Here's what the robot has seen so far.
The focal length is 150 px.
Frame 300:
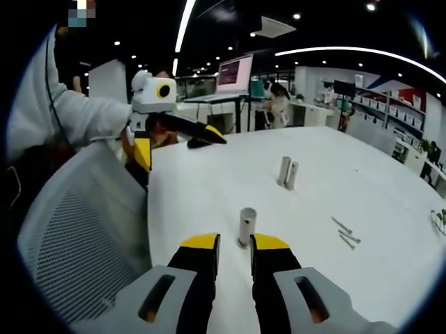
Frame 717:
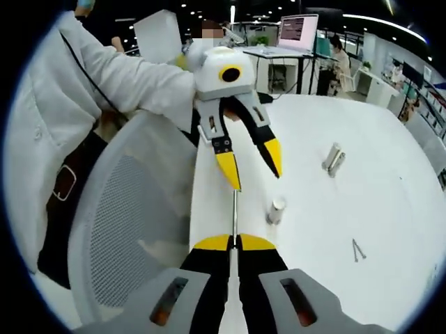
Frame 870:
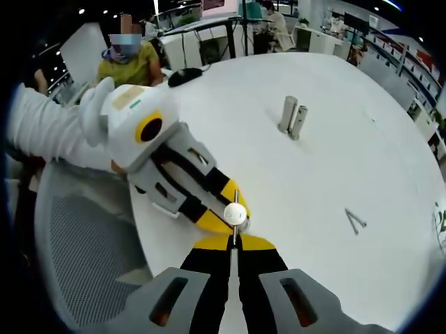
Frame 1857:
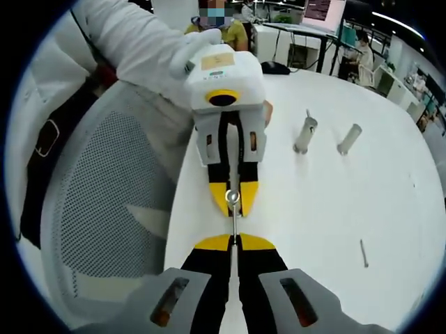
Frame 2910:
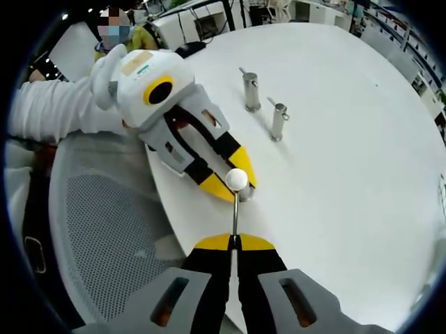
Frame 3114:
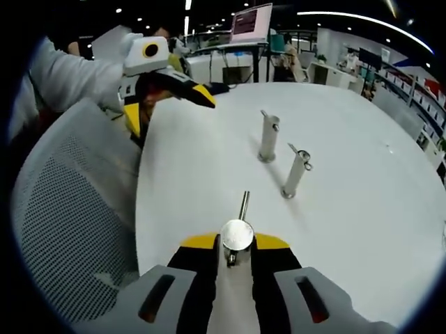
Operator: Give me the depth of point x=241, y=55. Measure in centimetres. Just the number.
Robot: 153.6
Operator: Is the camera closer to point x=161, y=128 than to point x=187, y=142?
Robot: no
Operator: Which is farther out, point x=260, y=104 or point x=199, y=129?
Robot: point x=260, y=104
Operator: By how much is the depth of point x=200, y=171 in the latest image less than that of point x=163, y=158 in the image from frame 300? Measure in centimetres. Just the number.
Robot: 25.0
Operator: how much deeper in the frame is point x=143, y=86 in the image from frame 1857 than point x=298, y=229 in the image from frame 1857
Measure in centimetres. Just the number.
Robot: 3.4
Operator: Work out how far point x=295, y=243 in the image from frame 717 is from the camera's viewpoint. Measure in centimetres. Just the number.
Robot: 19.5
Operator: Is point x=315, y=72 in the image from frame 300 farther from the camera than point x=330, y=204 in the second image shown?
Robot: yes
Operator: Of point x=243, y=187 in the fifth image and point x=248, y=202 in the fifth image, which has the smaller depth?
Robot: point x=243, y=187 in the fifth image
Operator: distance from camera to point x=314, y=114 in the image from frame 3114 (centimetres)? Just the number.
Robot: 31.8
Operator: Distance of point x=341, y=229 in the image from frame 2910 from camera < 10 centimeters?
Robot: no
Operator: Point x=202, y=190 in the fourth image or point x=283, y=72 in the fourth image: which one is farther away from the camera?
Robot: point x=283, y=72 in the fourth image
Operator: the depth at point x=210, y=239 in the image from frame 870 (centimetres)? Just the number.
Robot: 9.1
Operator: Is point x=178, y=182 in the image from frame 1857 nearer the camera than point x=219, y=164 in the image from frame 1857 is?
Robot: no
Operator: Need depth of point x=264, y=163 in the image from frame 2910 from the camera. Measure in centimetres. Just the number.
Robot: 18.9
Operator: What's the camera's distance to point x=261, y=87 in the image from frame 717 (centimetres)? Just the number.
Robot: 174.3
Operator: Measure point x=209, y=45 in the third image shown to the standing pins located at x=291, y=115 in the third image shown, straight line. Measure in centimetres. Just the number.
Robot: 238.3
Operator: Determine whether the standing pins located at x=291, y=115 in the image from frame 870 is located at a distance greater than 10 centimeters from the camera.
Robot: yes
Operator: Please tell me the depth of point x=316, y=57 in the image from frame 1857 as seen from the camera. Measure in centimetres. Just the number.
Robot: 125.3
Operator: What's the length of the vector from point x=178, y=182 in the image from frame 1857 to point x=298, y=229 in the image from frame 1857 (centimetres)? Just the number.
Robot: 18.5
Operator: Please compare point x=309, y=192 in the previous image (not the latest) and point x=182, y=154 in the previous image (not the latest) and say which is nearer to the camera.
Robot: point x=182, y=154 in the previous image (not the latest)
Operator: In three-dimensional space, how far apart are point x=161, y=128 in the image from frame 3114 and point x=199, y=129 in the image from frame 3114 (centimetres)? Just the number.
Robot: 9.5
